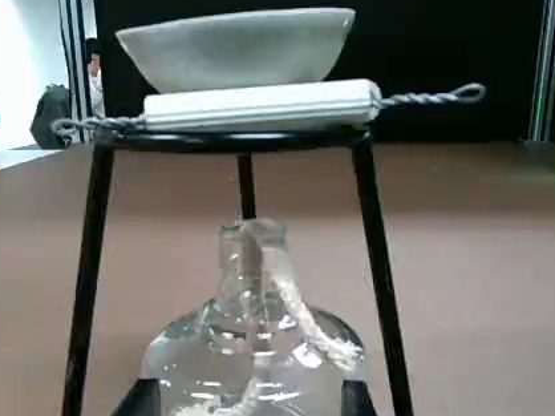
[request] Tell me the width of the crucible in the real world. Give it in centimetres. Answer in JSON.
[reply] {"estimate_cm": 1.6}
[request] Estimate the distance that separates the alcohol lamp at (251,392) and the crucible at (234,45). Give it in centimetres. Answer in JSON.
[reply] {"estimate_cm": 9.7}
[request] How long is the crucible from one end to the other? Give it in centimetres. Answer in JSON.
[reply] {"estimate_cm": 5.5}
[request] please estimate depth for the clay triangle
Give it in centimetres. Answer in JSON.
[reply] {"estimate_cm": 11.7}
